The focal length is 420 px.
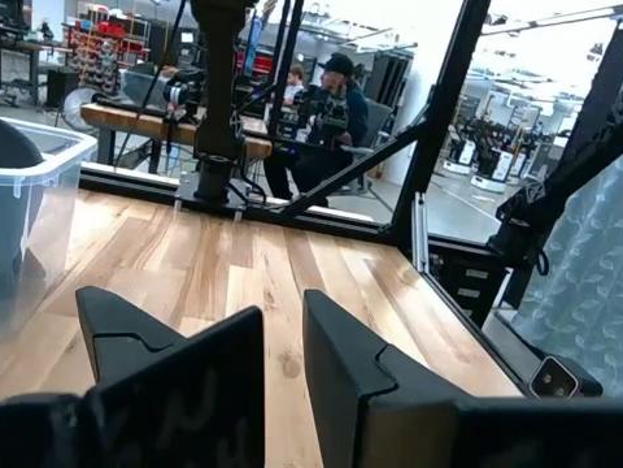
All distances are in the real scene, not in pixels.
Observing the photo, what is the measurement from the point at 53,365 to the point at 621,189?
2.799m

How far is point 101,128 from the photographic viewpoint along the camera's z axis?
1789 millimetres

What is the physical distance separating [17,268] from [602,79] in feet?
10.204

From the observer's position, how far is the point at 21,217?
30.9cm

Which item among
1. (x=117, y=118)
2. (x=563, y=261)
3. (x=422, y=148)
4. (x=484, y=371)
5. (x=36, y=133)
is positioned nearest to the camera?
(x=36, y=133)

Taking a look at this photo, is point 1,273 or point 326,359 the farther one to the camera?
point 1,273

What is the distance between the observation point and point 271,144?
2.011 m

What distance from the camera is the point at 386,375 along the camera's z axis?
0.065m

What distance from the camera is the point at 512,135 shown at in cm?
429.4

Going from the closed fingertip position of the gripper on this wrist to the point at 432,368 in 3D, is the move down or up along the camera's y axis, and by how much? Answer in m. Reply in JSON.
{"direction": "down", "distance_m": 0.127}

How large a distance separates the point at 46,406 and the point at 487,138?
4799 millimetres

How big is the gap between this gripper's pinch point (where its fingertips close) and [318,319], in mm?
24

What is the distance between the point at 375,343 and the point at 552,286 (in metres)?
2.961

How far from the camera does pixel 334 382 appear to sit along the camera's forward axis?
7.5cm

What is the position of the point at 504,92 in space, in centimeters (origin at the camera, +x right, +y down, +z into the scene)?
(187.5, -137.7, 427.6)

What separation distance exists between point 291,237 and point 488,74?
4.301 metres

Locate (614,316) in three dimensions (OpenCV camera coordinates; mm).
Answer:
(1613, 443, 2367)

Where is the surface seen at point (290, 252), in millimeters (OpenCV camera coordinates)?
(-36, 31, 686)

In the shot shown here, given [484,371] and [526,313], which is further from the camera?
[526,313]

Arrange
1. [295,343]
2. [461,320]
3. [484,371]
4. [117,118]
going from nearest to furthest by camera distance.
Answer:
[295,343], [484,371], [461,320], [117,118]

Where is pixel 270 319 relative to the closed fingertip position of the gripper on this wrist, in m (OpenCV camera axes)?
(-0.047, 0.076, 0.361)

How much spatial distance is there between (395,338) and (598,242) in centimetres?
248.4

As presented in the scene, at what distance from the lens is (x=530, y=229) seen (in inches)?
35.63

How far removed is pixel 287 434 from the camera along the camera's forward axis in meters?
0.035

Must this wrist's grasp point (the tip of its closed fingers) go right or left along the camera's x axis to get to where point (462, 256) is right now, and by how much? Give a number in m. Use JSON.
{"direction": "right", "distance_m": 0.305}

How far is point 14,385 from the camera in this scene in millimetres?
294
